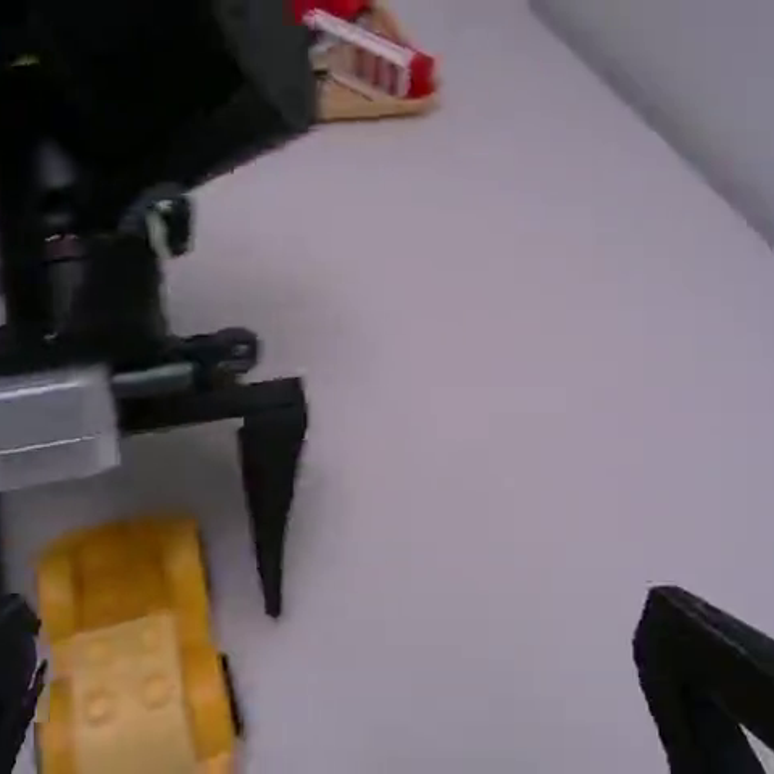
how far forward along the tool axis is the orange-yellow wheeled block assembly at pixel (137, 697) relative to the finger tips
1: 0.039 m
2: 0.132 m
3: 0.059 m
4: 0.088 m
3
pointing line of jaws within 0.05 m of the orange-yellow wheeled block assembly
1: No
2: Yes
1
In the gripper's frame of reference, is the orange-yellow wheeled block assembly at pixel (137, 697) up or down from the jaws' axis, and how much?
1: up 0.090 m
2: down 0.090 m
2
